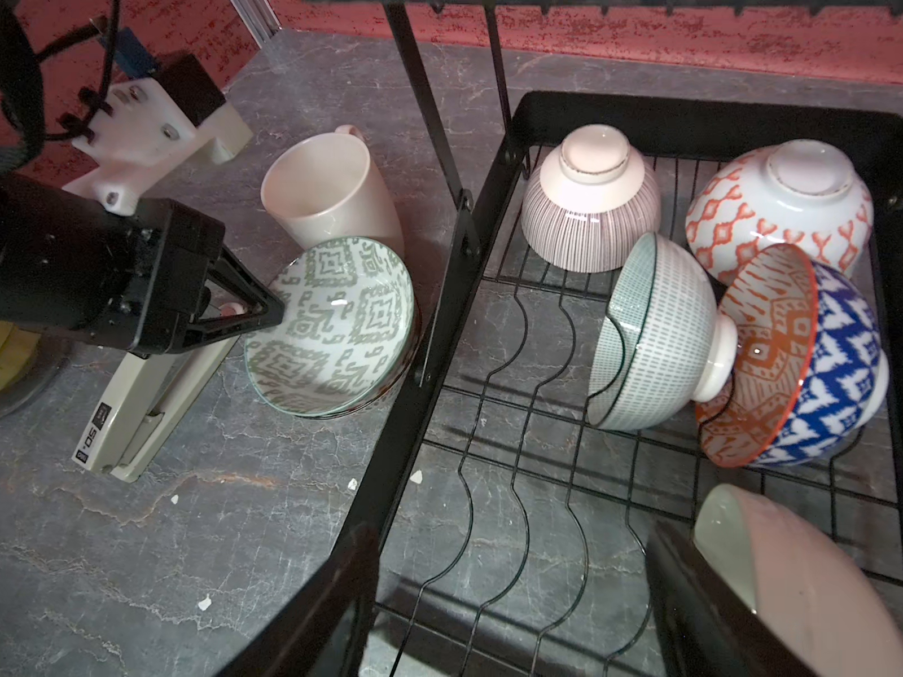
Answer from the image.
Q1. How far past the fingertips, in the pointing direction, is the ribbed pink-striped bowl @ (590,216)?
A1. ~0.211 m

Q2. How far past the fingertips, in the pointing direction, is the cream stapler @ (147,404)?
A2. ~0.184 m

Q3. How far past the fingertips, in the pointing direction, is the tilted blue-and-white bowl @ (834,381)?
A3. ~0.068 m

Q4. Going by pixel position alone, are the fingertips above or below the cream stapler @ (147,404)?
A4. below

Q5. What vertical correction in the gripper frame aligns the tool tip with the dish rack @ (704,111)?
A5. 0.096 m up

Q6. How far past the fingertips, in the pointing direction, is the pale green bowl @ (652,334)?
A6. ~0.093 m

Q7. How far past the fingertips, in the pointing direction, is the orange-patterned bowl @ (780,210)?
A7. ~0.181 m

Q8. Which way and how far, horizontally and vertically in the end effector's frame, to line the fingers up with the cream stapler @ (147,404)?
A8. 0.280 m left / 0.096 m down

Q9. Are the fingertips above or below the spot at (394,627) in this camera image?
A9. above

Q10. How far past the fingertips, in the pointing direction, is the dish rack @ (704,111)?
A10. ~0.277 m

